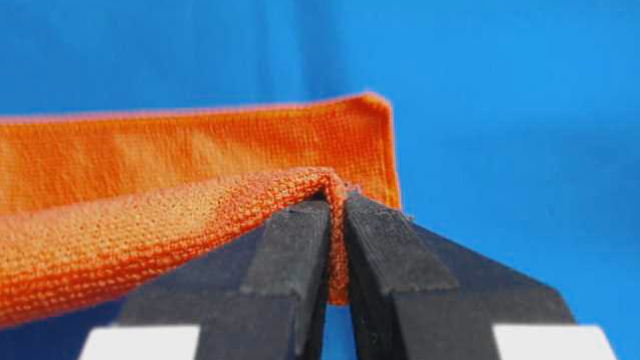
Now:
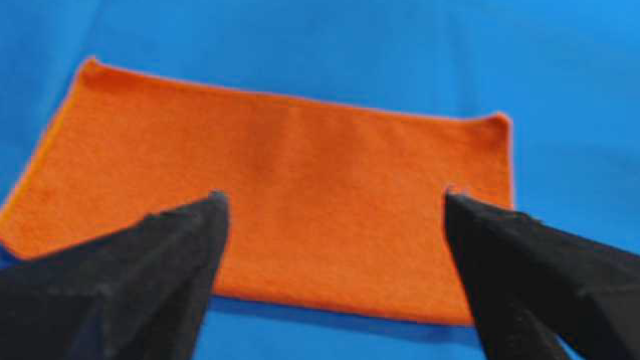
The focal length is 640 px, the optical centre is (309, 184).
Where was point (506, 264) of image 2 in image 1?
on the gripper
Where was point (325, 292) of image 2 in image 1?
out of view
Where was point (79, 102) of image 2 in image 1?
out of view
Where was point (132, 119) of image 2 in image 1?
out of view
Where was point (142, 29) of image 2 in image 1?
out of view
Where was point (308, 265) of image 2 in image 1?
out of view
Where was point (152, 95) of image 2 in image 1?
out of view
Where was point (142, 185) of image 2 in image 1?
out of view
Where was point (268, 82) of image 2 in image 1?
out of view
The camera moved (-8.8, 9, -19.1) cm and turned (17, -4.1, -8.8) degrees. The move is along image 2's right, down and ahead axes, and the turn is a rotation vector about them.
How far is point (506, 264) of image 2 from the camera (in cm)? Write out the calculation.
Same point in image 1: it moves with the camera, so can't triangulate
Depth by eye ≈ 11.7 cm
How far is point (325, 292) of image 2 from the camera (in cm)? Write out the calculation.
Same point in image 1: out of view, so can't triangulate
Depth by eye ≈ 36.4 cm
